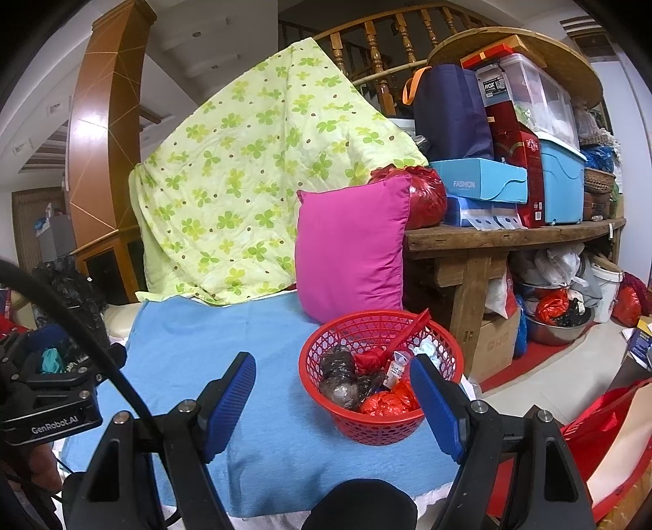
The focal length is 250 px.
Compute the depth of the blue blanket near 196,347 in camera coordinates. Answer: About 66.9 cm.
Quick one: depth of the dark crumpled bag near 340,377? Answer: About 33.4 cm.
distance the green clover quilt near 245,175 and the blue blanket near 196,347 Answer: About 87.0 cm.
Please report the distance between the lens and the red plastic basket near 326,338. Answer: About 42.5 cm.
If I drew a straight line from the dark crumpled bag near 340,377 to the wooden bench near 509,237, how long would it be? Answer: About 59.7 cm.
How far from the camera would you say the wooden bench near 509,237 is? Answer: About 55.6 cm.
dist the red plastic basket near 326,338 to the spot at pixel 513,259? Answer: About 109.7 cm.
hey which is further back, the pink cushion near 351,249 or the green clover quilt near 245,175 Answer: The green clover quilt.
